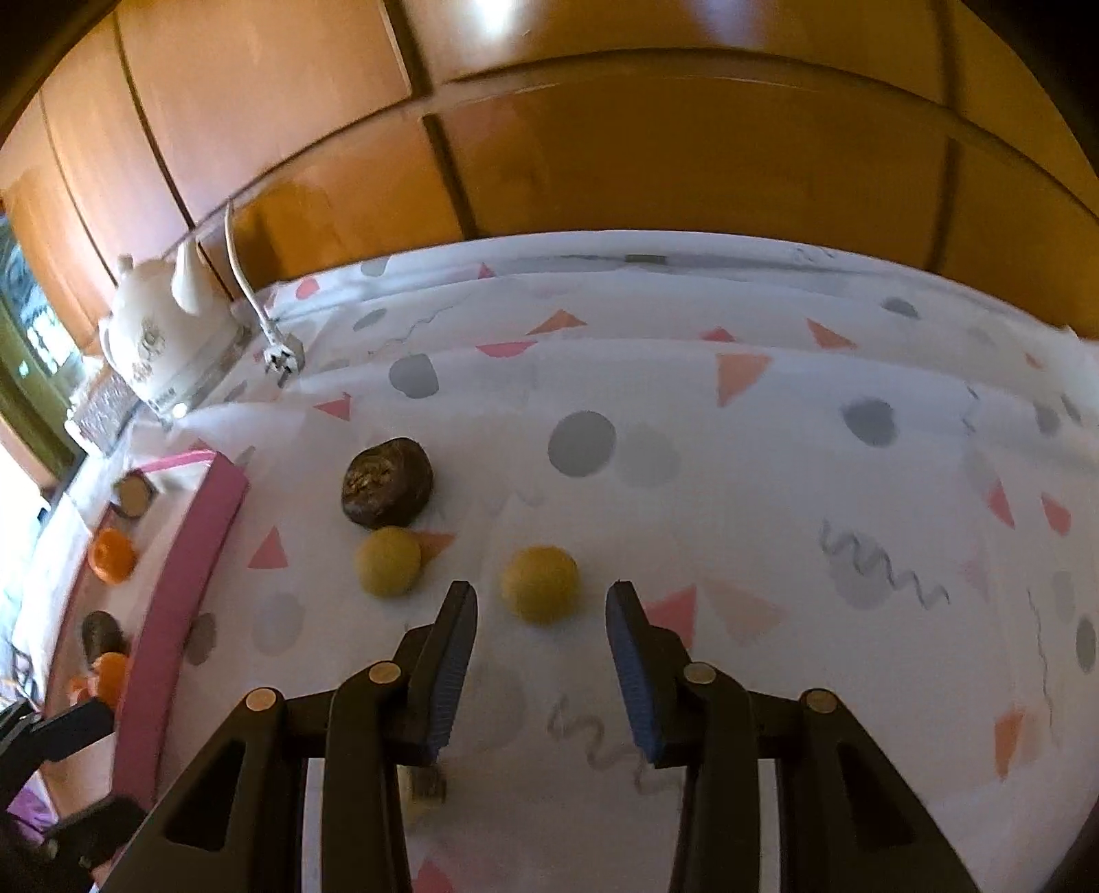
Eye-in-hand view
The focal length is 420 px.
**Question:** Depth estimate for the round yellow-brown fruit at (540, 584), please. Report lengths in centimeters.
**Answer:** 13.1

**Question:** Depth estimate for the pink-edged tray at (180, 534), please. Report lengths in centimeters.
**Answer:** 15.7

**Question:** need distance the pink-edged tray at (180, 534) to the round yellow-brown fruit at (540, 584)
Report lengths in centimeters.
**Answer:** 18.7

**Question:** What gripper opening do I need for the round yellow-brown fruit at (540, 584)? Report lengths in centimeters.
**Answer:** 2.6

